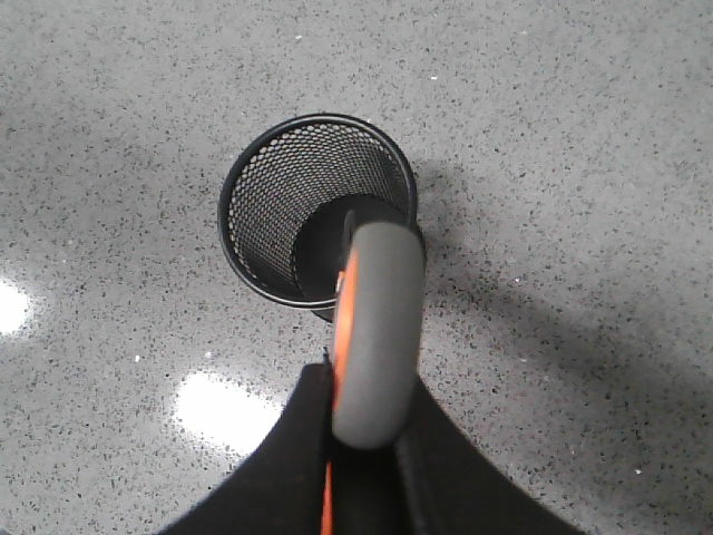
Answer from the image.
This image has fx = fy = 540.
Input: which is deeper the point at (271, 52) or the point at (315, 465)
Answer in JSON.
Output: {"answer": "point at (271, 52)"}
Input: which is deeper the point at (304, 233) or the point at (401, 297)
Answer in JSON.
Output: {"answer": "point at (304, 233)"}
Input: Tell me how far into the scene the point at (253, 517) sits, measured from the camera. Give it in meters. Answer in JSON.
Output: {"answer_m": 0.064}
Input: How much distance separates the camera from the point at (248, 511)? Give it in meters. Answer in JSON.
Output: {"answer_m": 0.065}
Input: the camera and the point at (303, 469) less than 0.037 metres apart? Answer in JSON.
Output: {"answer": false}
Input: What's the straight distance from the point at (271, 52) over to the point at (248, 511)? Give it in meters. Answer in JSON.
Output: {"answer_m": 0.358}
